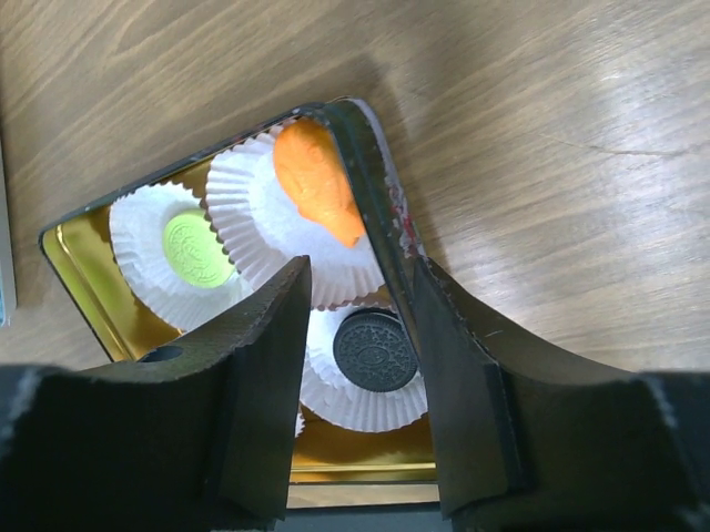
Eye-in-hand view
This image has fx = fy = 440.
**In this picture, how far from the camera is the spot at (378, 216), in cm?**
It's 14.9 cm away.

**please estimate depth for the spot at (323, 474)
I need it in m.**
The camera is 0.240 m from the spot at (323, 474).

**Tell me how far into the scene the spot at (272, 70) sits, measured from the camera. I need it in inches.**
The spot at (272, 70) sits about 7.7 in away.

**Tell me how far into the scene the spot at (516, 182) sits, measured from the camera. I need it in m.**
The spot at (516, 182) sits about 0.185 m away.

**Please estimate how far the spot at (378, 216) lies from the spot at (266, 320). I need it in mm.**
Best guess: 67 mm.

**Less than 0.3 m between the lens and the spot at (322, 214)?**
Yes

